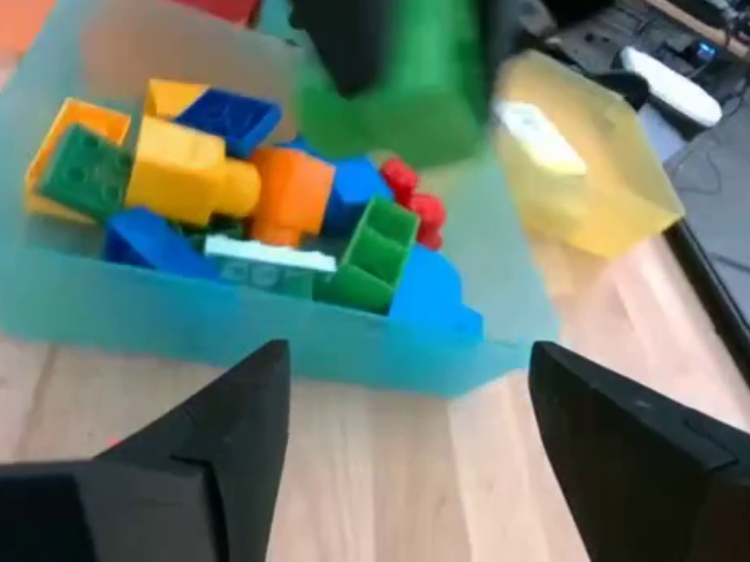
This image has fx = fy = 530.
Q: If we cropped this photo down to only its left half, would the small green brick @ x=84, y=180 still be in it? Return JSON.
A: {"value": "yes"}
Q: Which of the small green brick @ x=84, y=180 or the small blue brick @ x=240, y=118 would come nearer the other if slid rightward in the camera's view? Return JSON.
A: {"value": "the small green brick"}
